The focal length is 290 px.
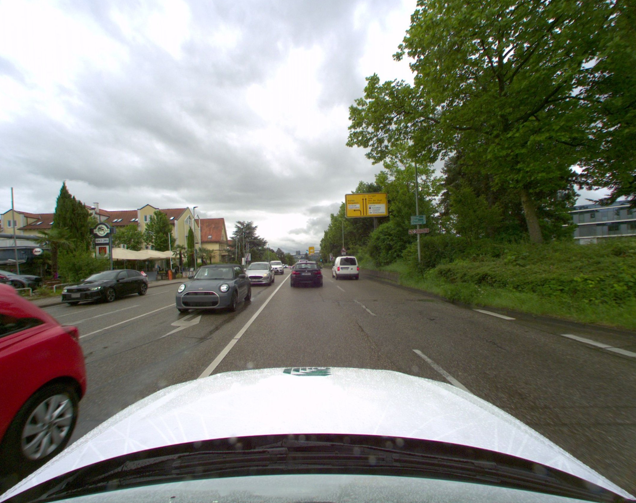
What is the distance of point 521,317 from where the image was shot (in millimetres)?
7808

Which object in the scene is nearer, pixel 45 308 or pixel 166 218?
pixel 45 308

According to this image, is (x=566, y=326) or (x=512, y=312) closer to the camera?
(x=566, y=326)

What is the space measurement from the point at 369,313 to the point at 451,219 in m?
10.1

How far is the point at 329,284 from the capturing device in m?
16.6

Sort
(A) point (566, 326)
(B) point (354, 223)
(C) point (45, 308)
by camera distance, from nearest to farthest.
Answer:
(C) point (45, 308)
(A) point (566, 326)
(B) point (354, 223)

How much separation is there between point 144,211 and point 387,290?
2316 inches

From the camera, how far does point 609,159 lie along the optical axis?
1112cm

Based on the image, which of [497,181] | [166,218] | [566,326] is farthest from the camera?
[166,218]

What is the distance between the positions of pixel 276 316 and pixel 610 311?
7.23 m

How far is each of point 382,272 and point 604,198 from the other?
15.3 metres

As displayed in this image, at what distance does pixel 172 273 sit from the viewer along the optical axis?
30.6 m

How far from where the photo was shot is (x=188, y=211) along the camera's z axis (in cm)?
6462

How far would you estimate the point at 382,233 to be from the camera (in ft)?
69.0

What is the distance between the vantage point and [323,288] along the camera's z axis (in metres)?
14.5

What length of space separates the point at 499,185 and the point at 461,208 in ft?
11.0

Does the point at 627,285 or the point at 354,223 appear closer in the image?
the point at 627,285

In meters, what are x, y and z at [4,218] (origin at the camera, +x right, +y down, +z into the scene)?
(-62.99, -6.56, 54.88)

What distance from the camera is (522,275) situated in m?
8.89

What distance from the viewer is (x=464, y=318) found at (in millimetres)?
7126

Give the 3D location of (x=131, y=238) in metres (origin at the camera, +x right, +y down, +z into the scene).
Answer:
(-32.79, -2.34, 49.26)

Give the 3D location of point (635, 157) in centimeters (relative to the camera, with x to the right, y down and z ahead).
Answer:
(1087, -316, 1061)

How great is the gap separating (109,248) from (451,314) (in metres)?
23.9
